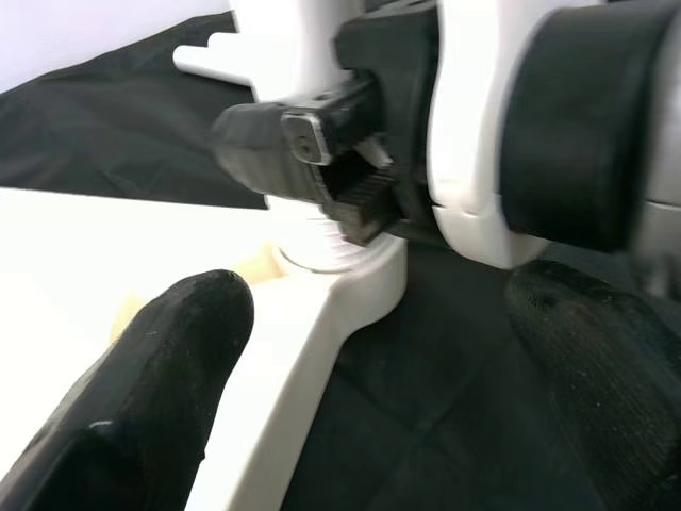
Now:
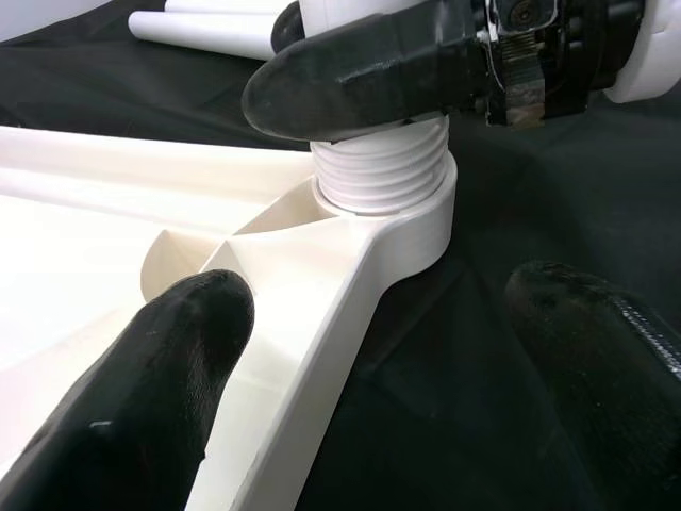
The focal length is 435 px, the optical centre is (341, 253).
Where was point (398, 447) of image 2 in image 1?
[431, 479]
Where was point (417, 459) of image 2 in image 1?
[450, 492]
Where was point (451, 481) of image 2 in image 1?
out of view
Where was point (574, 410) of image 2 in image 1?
on the gripper
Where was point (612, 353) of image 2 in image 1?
on the gripper
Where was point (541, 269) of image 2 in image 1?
on the gripper
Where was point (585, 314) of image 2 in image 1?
on the gripper
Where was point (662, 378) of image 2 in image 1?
on the gripper
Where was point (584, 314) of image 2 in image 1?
on the gripper
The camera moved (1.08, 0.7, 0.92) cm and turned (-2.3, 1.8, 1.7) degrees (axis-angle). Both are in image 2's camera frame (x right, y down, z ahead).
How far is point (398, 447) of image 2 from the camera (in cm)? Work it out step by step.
In image 1: (431, 479)
Lens distortion: small
Corrected for the turn = (431, 479) rotated by (2.3, -1.8, -1.7) degrees = (421, 453)
Shift in x = 421 - 398 = 23 px
Pixels from centre = 421 - 341 = 80 px
Depth = (focal length × move right - pixels from centre × move ahead) / shift = (435 × 1.08 - 80 × 0.92) / 23 = (469.8 - 73.6) / 23 = 396.2 / 23 = 17.2 cm
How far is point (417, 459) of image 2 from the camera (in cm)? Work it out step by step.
In image 1: (450, 492)
Lens distortion: small
Corrected for the turn = (450, 492) rotated by (2.3, -1.8, -1.7) degrees = (440, 465)
Shift in x = 440 - 417 = 23 px
Pixels from centre = 440 - 341 = 99 px
Depth = (focal length × move right - pixels from centre × move ahead) / shift = (435 × 1.08 - 99 × 0.92) / 23 = (469.8 - 91.08) / 23 = 378.72 / 23 = 16.5 cm
